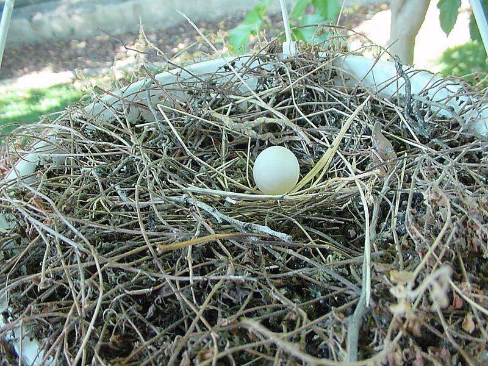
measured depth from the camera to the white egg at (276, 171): 332 mm
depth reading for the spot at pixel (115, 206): 324 mm
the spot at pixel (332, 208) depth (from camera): 325 mm
